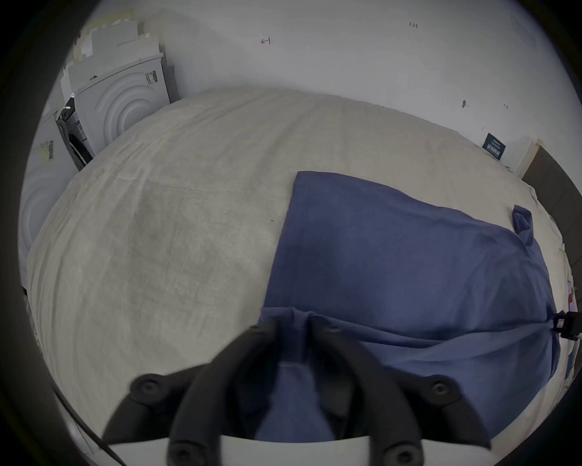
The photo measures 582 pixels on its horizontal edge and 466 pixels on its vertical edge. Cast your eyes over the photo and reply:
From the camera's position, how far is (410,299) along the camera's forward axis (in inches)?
5.03

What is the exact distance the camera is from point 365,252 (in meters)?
0.15

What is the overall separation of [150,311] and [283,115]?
43.4 cm

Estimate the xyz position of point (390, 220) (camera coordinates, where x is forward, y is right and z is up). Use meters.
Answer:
(0.174, 0.106, 0.014)

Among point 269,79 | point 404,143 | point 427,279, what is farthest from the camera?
point 269,79

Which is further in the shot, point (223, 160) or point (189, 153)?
point (189, 153)

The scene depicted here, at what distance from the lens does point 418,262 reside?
0.15m

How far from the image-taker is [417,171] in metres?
0.24

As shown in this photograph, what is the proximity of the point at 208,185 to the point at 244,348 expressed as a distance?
0.651 feet

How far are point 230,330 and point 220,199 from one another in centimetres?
13.9

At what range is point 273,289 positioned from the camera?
0.445ft

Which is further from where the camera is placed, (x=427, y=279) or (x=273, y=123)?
(x=273, y=123)

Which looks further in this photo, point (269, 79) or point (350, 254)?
point (269, 79)

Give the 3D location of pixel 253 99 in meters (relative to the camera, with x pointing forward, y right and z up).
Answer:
(0.499, -0.128, 0.449)

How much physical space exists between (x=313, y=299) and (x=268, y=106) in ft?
1.67

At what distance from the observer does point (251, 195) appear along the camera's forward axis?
197 mm

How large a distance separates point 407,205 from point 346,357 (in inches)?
7.51

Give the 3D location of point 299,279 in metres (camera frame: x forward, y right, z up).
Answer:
(0.141, 0.007, -0.037)

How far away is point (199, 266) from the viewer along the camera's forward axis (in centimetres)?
14.8

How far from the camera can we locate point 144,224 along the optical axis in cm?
17.5

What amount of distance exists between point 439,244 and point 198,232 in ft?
0.84

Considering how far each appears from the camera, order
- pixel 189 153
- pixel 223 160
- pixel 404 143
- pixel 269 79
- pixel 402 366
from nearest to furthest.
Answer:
pixel 402 366 → pixel 223 160 → pixel 189 153 → pixel 404 143 → pixel 269 79

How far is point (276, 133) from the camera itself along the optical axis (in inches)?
11.65
